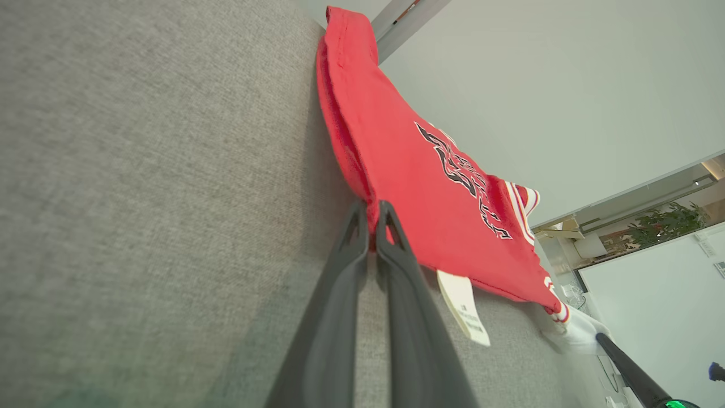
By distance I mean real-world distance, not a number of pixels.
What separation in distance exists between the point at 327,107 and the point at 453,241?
129 millimetres

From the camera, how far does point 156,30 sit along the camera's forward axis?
114 millimetres

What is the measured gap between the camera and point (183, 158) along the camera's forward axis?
99 mm

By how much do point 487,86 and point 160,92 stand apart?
26.67 inches

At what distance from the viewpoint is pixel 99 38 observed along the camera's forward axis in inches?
3.75

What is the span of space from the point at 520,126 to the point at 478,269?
25.75 inches

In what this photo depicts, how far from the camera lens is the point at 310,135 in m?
0.155

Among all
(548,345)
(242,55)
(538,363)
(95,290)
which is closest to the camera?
(95,290)

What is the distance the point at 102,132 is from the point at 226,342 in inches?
3.00

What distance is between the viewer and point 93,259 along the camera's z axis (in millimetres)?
71

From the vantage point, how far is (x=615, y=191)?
35.62 inches

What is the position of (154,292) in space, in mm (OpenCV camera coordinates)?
(-59, 28, 77)

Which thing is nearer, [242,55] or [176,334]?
[176,334]

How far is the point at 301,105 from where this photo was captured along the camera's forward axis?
0.161 metres

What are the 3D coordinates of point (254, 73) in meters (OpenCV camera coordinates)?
(-0.057, -0.064, 0.145)

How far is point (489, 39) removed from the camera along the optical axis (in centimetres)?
55.2

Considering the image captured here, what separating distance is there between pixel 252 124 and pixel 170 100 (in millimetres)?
33

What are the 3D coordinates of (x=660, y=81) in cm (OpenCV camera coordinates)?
(69.9, -26.7, 60.8)

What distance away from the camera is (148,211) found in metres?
0.084

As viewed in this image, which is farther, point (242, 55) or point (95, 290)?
point (242, 55)

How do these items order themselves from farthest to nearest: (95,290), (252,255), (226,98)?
(226,98), (252,255), (95,290)

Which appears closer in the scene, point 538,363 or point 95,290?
point 95,290

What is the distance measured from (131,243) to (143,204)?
0.013 meters
